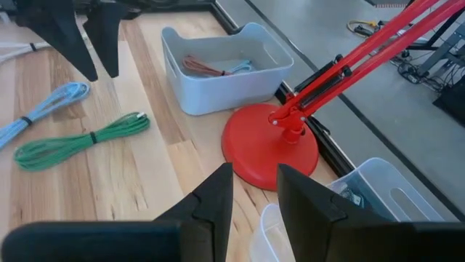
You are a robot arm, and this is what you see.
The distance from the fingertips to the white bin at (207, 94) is 25.6 cm.
